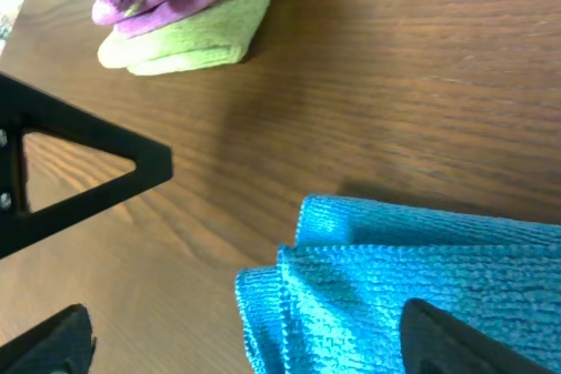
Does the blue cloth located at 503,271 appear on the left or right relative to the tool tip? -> right
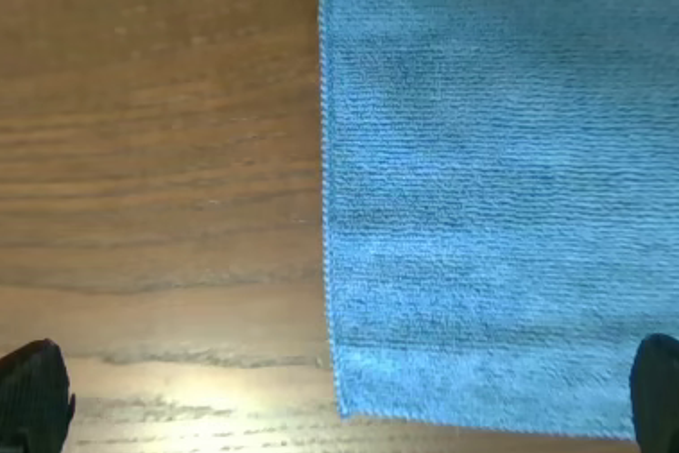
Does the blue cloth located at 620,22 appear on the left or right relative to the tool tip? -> right
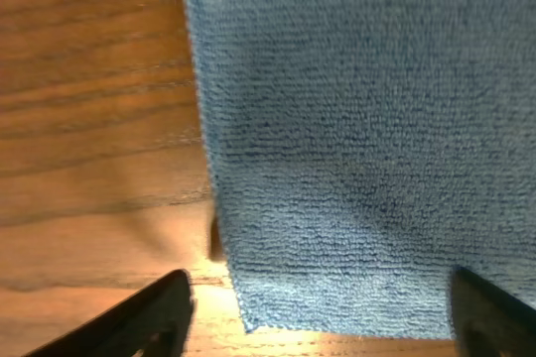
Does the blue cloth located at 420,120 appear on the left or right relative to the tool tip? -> right
